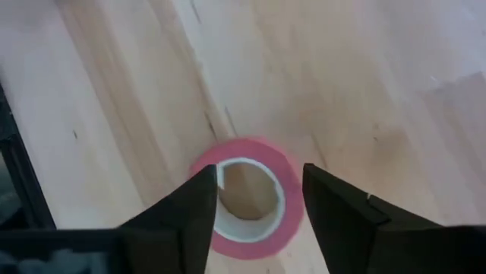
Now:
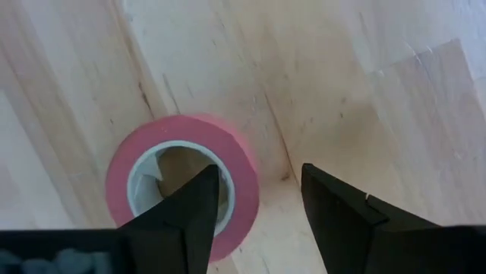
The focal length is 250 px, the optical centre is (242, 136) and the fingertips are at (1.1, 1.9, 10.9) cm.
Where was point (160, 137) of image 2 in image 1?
[223, 156]
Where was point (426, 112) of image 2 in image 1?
[454, 135]
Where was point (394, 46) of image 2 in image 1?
[420, 79]
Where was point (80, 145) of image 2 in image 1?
[161, 163]
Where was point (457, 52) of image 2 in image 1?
[481, 82]
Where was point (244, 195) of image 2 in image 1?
[292, 202]
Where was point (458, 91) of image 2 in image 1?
[483, 117]
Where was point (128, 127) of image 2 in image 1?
[198, 149]
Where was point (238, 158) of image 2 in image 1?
[289, 173]
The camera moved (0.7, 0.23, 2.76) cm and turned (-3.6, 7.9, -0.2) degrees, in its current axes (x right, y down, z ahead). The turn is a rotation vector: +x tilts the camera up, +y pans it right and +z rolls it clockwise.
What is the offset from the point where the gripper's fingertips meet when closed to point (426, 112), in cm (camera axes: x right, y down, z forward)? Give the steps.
Match in image 1: (454, 135)
Lens distortion: small
With the camera's turn undone = (454, 135) rotated by (3.6, -7.9, 0.2) degrees = (401, 121)
Disparity in x = 401 - 426 = -25 px
Pixels from centre = 401 - 242 = 159 px
Depth = (focal length × move right - pixels from centre × move ahead) / disparity = (250 × 0.7 - 159 × 2.76) / (-25) = (175 - 438.84) / (-25) = -263.84 / (-25) = 10.6 cm
Right of the camera = (x - centre x) × depth / focal length = (426 - 242) × 10.6 / 250 = 7.8 cm
Down from the camera = (y - centre y) × depth / focal length = (112 - 136) × 10.6 / 250 = -1.0 cm
From the fingertips = (right, down, depth) - fingertips = (7.8, -1.0, 10.6) - (1.1, 1.9, 10.9) = (6.7, -2.9, -0.3) cm
Would the fingertips close on that exact spot? no
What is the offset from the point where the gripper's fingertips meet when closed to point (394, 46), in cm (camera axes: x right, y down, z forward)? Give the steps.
Match in image 1: (420, 79)
Lens distortion: small
With the camera's turn undone = (420, 79) rotated by (3.6, -7.9, 0.2) degrees = (375, 68)
Disparity in y = 68 - 46 = 22 px
Pixels from centre = 68 - 136 = -68 px
Depth = (focal length × move down - pixels from centre × move ahead) / disparity = (250 × 0.23 - (-68) × 2.76) / 22 = (57.5 - (-187.68)) / 22 = 245.18 / 22 = 11.1 cm
Right of the camera = (x - centre x) × depth / focal length = (394 - 242) × 11.1 / 250 = 6.7 cm
Down from the camera = (y - centre y) × depth / focal length = (46 - 136) × 11.1 / 250 = -4.0 cm
From the fingertips = (right, down, depth) - fingertips = (6.7, -4.0, 11.1) - (1.1, 1.9, 10.9) = (5.6, -5.9, 0.2) cm
Would the fingertips close on that exact spot? no
